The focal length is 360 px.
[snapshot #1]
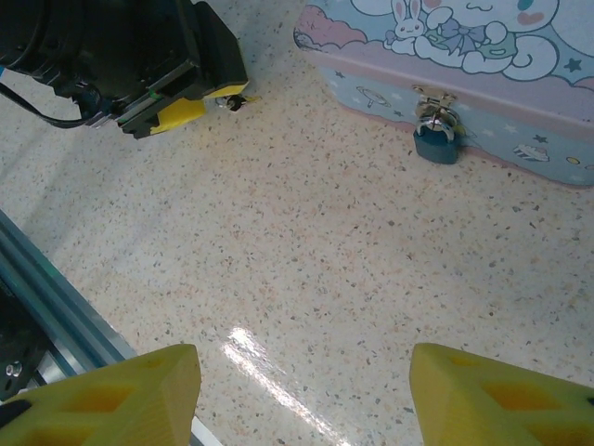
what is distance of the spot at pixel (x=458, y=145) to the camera approximately 22.1 centimeters
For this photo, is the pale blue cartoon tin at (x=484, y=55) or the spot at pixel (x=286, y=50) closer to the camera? the pale blue cartoon tin at (x=484, y=55)
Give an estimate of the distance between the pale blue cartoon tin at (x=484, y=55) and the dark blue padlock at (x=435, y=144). approximately 5.6 centimeters
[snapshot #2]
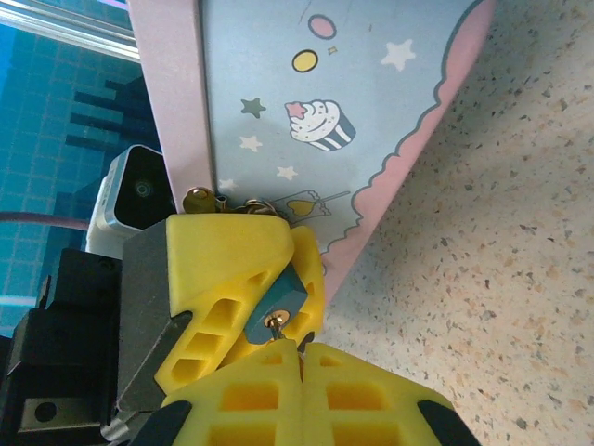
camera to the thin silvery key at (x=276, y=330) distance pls approximately 11.2 centimeters
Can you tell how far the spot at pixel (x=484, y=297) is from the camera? approximately 14.1 centimeters
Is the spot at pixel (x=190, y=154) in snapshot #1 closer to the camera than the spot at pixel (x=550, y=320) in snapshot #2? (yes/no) no
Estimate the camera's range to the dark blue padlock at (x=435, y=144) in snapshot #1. approximately 20.6 centimeters
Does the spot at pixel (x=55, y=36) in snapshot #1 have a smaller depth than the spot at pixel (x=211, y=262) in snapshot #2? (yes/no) no
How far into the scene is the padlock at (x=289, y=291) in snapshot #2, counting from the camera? approximately 10.6 centimeters
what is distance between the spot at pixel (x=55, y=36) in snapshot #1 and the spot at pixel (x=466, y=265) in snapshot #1 approximately 24.3 centimeters
